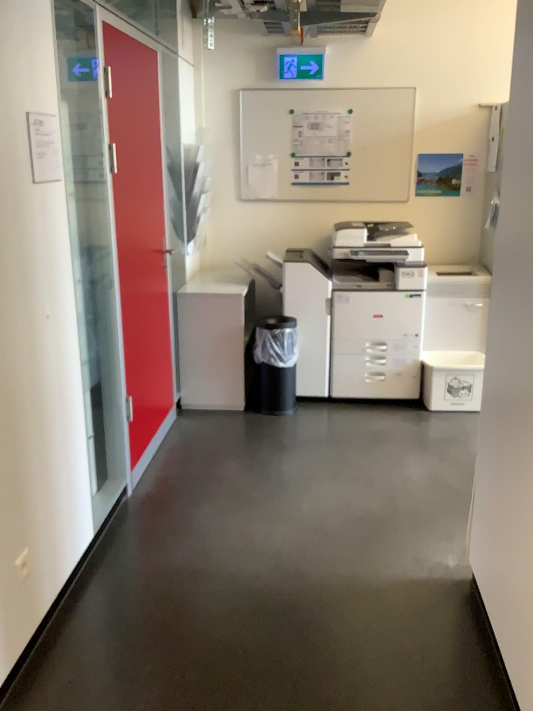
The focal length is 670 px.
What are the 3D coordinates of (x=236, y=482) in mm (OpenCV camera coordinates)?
(-149, 636, 3411)

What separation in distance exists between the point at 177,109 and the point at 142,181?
0.93 metres

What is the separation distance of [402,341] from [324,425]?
2.50 ft

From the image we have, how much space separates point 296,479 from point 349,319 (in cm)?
126

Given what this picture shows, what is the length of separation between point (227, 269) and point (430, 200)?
1.50 meters

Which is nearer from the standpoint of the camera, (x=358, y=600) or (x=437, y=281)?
(x=358, y=600)

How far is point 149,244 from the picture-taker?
136 inches

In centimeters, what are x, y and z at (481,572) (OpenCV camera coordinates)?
(74, 75, 233)

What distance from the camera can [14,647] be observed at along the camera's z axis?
6.84 ft

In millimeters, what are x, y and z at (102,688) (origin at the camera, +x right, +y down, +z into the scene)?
(-501, 1016, 2085)

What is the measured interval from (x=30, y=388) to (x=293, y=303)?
7.83 feet

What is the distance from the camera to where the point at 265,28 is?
4236 millimetres

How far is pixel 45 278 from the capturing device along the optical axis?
2230 mm

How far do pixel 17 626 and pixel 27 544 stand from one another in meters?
0.24

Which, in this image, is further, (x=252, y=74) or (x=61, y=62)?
(x=252, y=74)

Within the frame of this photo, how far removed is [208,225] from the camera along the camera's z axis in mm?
4822

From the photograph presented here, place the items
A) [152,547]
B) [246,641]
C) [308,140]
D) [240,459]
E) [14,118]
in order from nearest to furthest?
[14,118] → [246,641] → [152,547] → [240,459] → [308,140]

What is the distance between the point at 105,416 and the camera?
10.1 feet

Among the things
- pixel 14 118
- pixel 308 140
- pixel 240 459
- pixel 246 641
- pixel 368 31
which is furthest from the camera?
pixel 308 140

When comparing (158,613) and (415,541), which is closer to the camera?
(158,613)

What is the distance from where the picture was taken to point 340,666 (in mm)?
2177

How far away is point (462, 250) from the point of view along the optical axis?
4.78m

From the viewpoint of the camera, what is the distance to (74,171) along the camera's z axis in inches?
107
